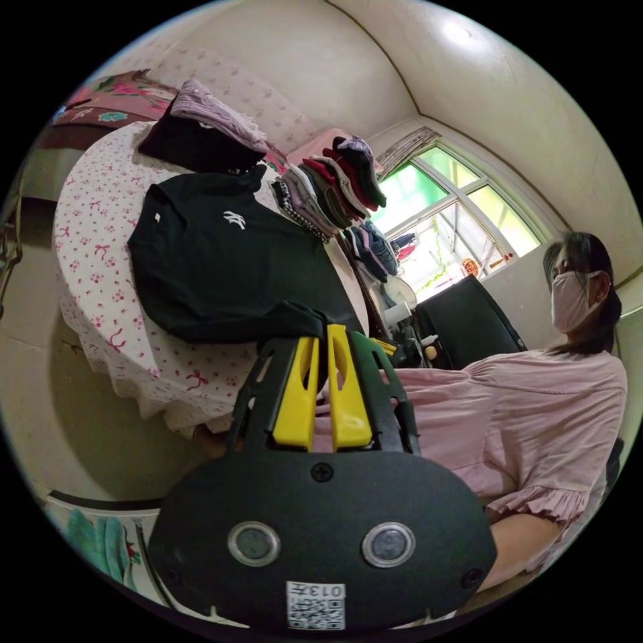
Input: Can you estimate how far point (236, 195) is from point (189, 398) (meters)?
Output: around 0.576 m
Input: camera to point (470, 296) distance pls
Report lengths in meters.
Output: around 1.167 m
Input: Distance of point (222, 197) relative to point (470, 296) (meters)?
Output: around 1.608 m
